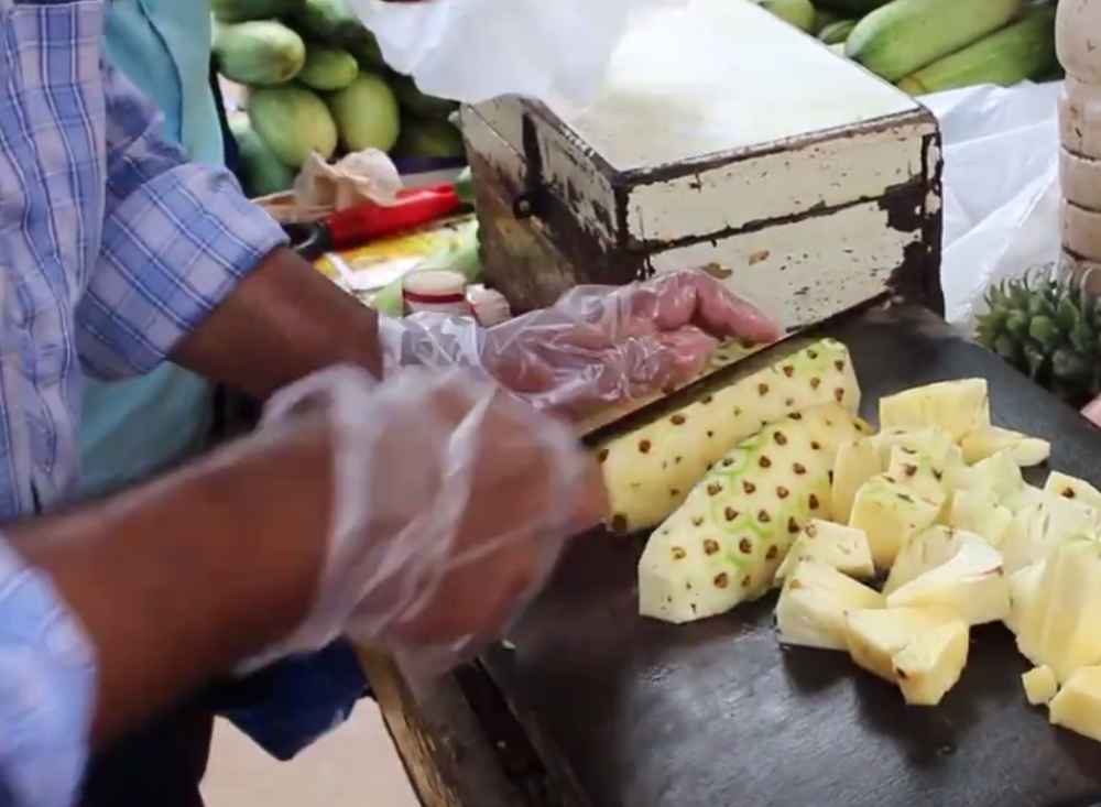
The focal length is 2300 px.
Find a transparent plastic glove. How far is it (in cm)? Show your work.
Pixel: (588, 342)
Opposite edges: (387, 362), (776, 326)
Size in the image = √((776 - 387)² + (362 - 326)²) = 391 px
Actual size ≈ 21.2 cm
Depth = focal length · actual size / size in the image = 2300 · 21.2 / 391 = 124.7 cm
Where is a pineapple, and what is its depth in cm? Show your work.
Pixel: (715, 432)
Opposite edges: (609, 495), (847, 355)
Size in the image = √((847 - 609)² + (495 - 355)²) = 276 px
Actual size ≈ 14.1 cm
Depth = focal length · actual size / size in the image = 2300 · 14.1 / 276 = 117.5 cm
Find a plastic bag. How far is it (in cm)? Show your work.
Pixel: (996, 188)
Opposite edges: (970, 327), (1007, 89)
Size in the image = √((1007 - 970)² + (327 - 89)²) = 241 px
Actual size ≈ 15.9 cm
Depth = focal length · actual size / size in the image = 2300 · 15.9 / 241 = 151.7 cm
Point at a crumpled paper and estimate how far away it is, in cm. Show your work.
Pixel: (336, 186)
Opposite edges: (264, 207), (396, 168)
Size in the image = √((396 - 264)² + (207 - 168)²) = 138 px
Actual size ≈ 10.3 cm
Depth = focal length · actual size / size in the image = 2300 · 10.3 / 138 = 171.7 cm
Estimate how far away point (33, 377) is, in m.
1.092
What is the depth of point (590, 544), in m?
1.146
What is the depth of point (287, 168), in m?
1.799
